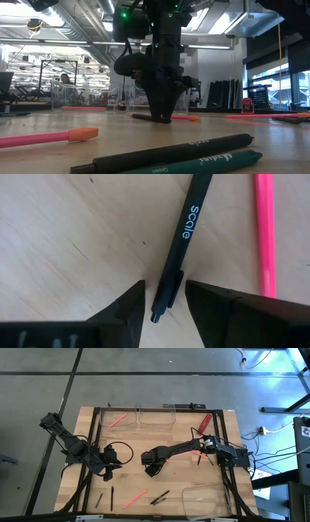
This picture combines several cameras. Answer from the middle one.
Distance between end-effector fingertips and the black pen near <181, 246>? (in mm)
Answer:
33 millimeters
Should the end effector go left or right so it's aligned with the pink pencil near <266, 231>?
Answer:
right
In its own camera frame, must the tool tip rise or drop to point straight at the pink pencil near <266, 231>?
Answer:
up
